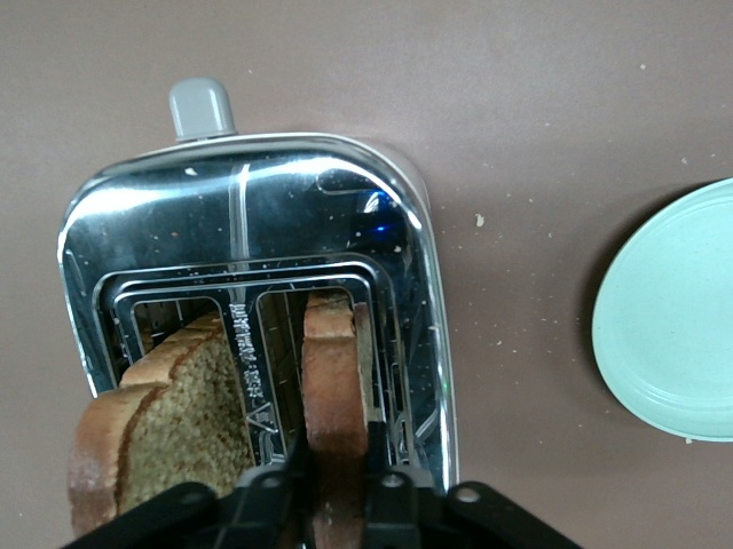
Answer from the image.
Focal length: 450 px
Of the point at (588,187) and the point at (504,419), the one with the larger depth is the point at (504,419).
Relative to the camera, the point at (171,291) sits at a depth of 169mm.
The picture puts the point at (477,77) at a depth of 304mm.
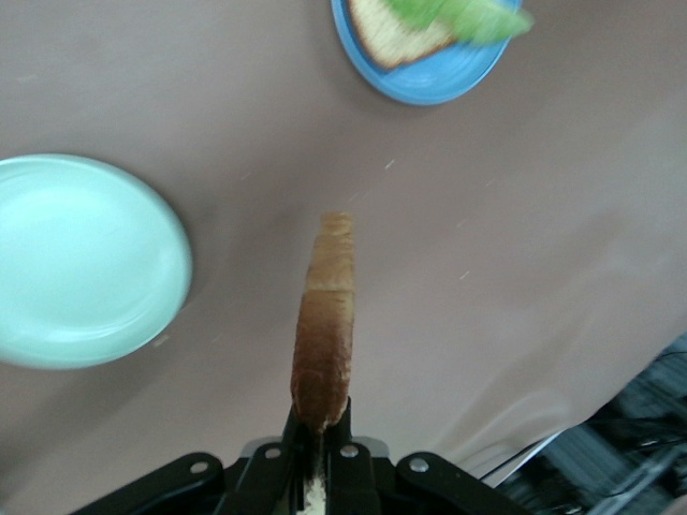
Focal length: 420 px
Of the point at (493,208) and the point at (342,46), the one with the larger depth is the point at (493,208).
Relative to the camera, the point at (452,337) sits at a depth of 591mm.
The picture puts the point at (11,230) at a depth of 354mm.
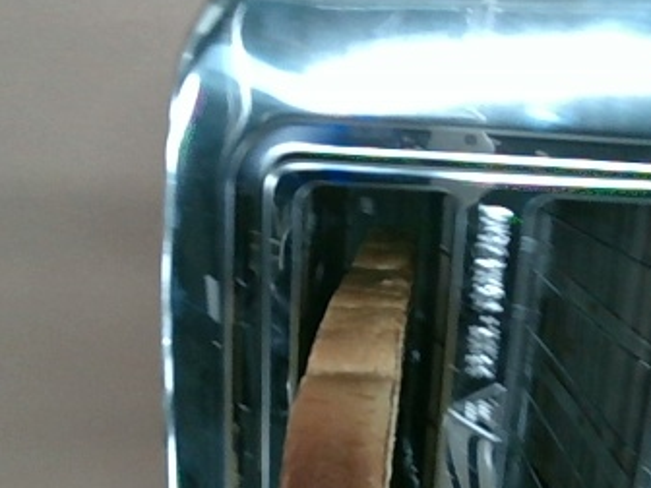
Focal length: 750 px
Of the point at (231,239) and the point at (16,246), the one with the larger depth is the point at (16,246).
Relative to the camera, the point at (206,26) sits at a depth of 165mm.
The picture puts the point at (609,301) at a depth of 186mm.
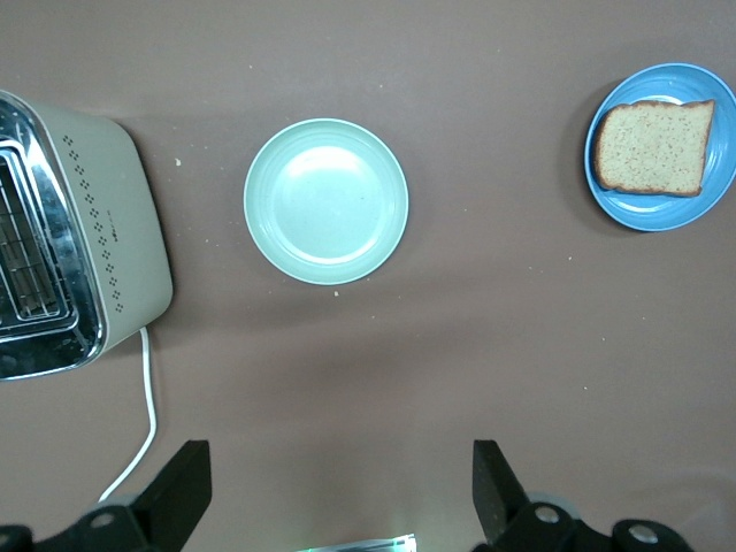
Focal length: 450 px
Of the point at (373,396) and the point at (133,300), the one with the larger depth is the point at (373,396).
Relative to the camera, the point at (697,426) sits at a depth of 653mm.
The picture puts the point at (99,437) at a depth of 615mm.
